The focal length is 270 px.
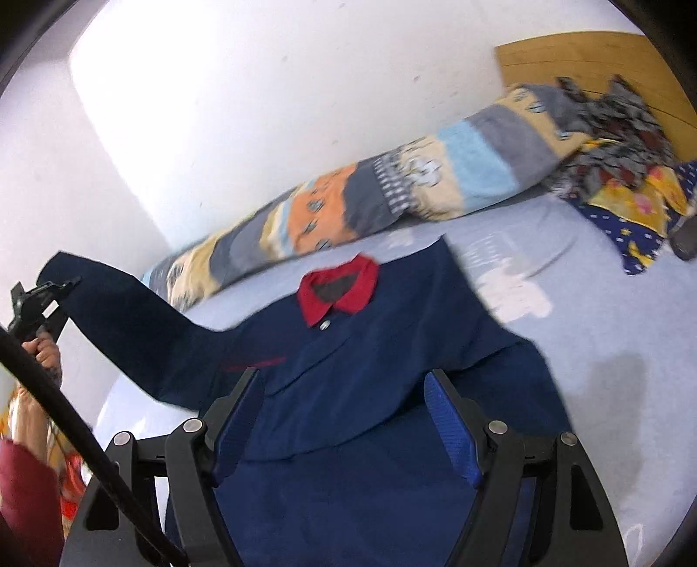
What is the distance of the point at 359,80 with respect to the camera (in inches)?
32.96

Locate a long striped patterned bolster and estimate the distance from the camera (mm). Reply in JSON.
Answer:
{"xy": [392, 196], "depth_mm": 560}

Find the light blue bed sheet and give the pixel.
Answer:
(610, 349)

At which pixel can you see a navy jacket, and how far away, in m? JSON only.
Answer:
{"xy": [366, 393], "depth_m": 0.317}

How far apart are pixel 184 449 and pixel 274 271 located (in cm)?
74.3

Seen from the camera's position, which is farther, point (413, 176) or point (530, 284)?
point (413, 176)

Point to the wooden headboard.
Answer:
(588,57)

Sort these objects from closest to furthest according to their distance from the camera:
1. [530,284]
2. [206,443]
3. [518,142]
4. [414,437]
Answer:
[206,443] → [414,437] → [530,284] → [518,142]

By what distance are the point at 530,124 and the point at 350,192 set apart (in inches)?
18.36

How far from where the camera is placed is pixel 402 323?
364 mm

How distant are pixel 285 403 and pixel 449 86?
1232 mm

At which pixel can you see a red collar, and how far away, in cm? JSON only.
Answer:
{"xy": [340, 292], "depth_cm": 50.4}

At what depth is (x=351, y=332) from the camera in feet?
1.312

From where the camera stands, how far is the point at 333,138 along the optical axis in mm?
1010

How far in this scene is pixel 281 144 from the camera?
103.3 centimetres

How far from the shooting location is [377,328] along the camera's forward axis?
379 millimetres

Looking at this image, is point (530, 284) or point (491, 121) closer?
point (530, 284)

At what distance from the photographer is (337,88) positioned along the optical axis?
86.6 cm

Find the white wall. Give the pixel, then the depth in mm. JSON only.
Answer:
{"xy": [262, 109], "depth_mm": 925}

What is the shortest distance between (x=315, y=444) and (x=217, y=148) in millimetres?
1289

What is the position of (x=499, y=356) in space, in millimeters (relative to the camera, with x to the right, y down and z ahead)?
(170, 64, 265)

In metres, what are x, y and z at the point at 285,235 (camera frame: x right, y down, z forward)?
(-0.167, -0.173, 0.710)

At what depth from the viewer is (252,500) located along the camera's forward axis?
0.267 metres
